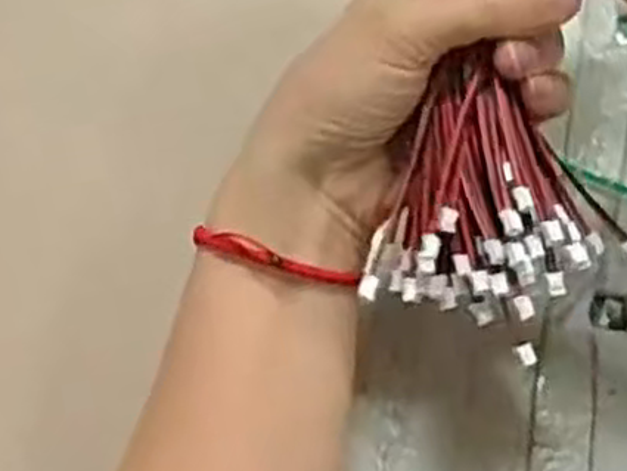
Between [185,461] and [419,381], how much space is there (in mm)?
115

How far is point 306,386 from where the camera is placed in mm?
355

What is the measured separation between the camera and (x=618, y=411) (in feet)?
1.37

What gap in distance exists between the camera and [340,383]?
361 mm

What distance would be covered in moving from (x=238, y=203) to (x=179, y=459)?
0.285 feet

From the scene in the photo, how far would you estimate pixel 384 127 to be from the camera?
0.34 meters

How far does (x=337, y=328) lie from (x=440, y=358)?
0.274 ft

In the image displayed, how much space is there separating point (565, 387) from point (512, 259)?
4.97 inches

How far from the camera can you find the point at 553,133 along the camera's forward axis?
0.47 metres

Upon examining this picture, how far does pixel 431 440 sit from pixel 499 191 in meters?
0.14

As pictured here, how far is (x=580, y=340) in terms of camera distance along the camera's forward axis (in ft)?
1.41

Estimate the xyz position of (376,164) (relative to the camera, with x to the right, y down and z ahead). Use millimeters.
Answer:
(22, -24, 351)

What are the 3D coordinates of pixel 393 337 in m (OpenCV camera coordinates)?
(0.033, 0.042, 0.431)

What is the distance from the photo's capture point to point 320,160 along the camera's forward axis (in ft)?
1.12

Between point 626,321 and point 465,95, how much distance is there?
5.99 inches

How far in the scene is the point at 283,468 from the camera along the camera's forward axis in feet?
1.15

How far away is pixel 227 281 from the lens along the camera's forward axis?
0.35 m

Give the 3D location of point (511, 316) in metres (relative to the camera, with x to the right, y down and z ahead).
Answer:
(0.082, 0.034, 0.435)
